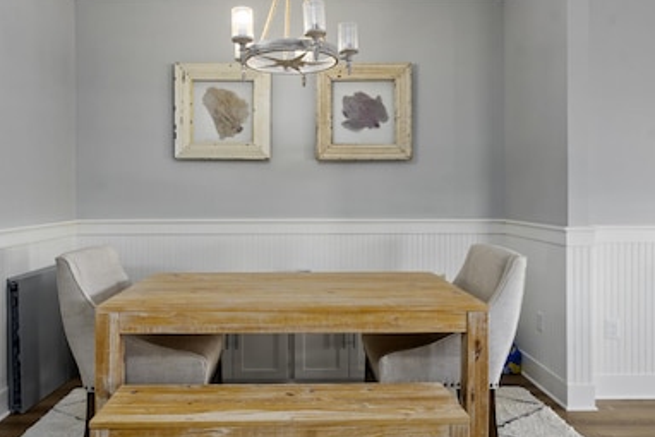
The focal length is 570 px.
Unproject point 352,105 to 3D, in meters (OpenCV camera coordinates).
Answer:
(0.17, -0.78, 3.90)

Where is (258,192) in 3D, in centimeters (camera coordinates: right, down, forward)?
(-48, -18, 391)

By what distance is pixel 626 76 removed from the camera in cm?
330

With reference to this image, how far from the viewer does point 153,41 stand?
3833 millimetres

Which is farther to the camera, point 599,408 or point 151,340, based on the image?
point 599,408

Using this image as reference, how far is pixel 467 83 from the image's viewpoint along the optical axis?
13.0ft

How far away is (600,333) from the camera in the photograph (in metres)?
3.28

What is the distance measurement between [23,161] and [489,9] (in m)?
3.15

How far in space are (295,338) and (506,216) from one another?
1676 millimetres

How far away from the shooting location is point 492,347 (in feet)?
7.71

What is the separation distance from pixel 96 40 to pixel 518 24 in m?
2.82

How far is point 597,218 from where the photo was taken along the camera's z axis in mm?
3301

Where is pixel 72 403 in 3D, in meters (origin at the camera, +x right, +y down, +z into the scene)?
(-1.37, 0.99, 3.01)

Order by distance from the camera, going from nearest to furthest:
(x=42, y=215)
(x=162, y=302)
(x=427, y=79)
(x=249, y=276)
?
(x=162, y=302), (x=249, y=276), (x=42, y=215), (x=427, y=79)

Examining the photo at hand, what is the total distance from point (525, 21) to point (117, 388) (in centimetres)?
315

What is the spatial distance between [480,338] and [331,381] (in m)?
1.49

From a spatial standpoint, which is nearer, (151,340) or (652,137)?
(151,340)

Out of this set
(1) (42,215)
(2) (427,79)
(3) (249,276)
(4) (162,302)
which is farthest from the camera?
(2) (427,79)

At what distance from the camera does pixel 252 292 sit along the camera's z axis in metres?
2.40

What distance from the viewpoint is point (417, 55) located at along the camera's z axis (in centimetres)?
394

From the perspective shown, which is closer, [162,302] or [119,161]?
[162,302]

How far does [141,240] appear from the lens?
385 cm

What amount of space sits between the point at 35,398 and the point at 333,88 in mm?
2607
